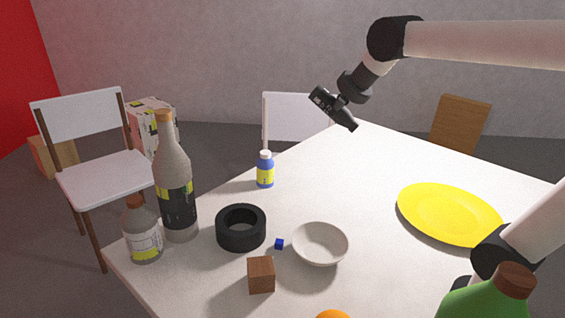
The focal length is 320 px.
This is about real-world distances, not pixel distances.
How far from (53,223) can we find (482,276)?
7.699ft

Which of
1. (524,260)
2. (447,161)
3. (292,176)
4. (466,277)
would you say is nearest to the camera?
(524,260)

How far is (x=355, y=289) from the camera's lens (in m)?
0.64

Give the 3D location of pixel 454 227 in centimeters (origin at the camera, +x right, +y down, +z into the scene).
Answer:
(42.4, 16.8, 79.7)

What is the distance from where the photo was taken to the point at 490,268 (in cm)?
52.2

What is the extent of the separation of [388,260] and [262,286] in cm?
28.3

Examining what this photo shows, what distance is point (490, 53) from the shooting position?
46.8 cm

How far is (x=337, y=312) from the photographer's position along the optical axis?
0.52 m

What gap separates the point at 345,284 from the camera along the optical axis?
646 millimetres

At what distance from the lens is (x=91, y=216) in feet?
6.95

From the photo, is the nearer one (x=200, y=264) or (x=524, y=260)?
(x=524, y=260)

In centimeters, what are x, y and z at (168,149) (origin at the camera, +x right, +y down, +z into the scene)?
(-21.8, -1.8, 62.0)

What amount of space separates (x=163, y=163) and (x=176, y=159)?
0.082 ft

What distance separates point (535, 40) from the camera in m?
0.42

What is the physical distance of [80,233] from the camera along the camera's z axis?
6.500ft

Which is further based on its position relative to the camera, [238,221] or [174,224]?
[238,221]

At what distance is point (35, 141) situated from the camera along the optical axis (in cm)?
237.9

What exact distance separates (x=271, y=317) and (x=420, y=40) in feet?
1.81

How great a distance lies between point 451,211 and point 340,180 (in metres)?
0.30

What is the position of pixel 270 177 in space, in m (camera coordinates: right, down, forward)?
(-0.034, 0.051, 0.896)

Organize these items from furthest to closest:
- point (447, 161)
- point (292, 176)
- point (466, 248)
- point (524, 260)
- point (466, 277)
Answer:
point (447, 161)
point (292, 176)
point (466, 248)
point (466, 277)
point (524, 260)

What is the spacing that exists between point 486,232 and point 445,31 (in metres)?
0.51
